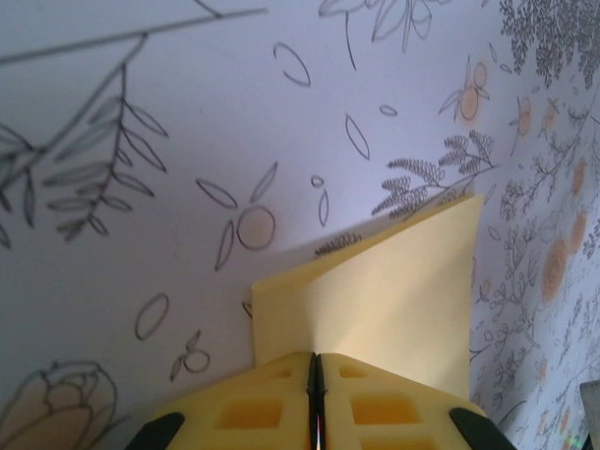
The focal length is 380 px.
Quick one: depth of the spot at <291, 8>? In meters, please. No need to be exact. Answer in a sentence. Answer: The depth of the spot at <291, 8> is 0.08 meters.
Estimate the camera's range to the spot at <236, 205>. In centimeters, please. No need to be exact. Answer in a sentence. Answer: The spot at <236, 205> lies at roughly 8 centimeters from the camera.
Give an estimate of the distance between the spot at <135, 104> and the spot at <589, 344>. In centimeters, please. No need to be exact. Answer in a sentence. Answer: The straight-line distance between the spot at <135, 104> and the spot at <589, 344> is 38 centimeters.
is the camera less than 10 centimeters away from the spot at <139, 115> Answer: yep
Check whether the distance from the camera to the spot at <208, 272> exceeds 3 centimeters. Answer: yep
